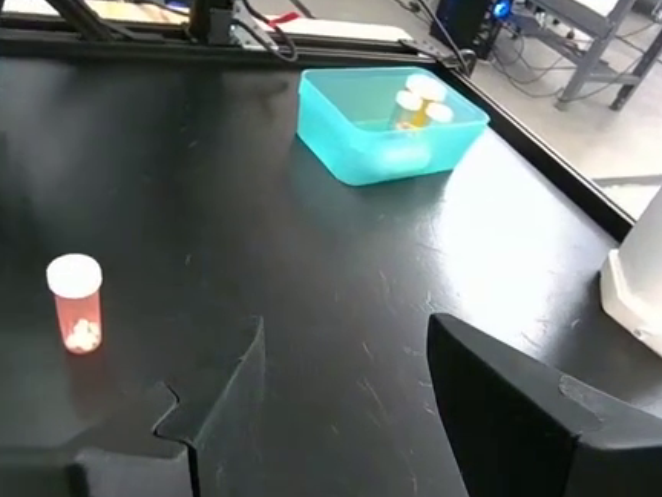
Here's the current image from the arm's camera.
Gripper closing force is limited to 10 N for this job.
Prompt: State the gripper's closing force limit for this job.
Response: 10 N

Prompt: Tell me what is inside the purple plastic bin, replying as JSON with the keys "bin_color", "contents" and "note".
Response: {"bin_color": "turquoise", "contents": "bottles with white caps", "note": "The bin is turquoise, not purple."}

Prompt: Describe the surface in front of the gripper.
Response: A scratched black tabletop

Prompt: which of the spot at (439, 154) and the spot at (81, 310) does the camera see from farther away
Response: spot at (439, 154)

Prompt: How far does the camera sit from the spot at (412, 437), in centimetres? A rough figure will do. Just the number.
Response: 32

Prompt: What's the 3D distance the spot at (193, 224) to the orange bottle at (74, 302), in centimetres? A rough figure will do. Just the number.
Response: 15

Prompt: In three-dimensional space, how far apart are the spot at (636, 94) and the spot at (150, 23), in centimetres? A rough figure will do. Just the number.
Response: 403

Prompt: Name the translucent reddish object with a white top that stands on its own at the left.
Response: A pill bottle

